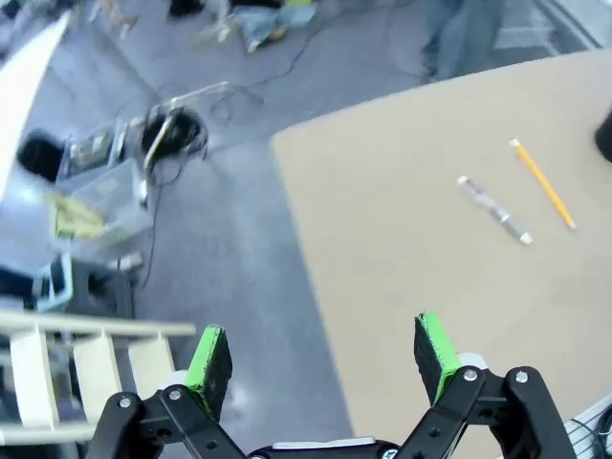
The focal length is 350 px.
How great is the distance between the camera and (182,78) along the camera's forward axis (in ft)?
6.80

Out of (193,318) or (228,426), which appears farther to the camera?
(193,318)

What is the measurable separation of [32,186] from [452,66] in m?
3.10

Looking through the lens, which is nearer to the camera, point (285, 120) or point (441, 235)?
point (441, 235)

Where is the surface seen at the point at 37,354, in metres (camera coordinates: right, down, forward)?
(-0.846, 0.380, 0.811)

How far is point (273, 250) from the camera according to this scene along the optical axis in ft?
4.91

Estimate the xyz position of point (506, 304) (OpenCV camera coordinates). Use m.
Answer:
(0.275, 0.096, 0.413)

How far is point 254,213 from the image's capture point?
157.9cm

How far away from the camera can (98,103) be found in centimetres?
225.0

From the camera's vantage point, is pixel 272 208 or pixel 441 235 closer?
pixel 441 235

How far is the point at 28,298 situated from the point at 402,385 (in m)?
1.94

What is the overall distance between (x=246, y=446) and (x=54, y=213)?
4.786ft

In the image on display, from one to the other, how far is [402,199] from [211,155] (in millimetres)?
1469

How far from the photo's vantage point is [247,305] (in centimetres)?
143.6

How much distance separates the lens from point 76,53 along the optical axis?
107.90 inches

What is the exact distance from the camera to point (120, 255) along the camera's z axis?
1.70m

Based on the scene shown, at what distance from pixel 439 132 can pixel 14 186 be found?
10.984ft

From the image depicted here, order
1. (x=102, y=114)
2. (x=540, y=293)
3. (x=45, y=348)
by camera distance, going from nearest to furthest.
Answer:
(x=540, y=293) < (x=45, y=348) < (x=102, y=114)

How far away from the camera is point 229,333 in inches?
55.56

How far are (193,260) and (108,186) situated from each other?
0.73 metres

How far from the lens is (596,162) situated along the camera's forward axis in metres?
0.44

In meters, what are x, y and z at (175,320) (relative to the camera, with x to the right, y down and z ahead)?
(-0.600, 0.401, 1.492)

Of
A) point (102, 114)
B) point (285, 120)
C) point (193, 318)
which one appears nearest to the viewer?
point (193, 318)
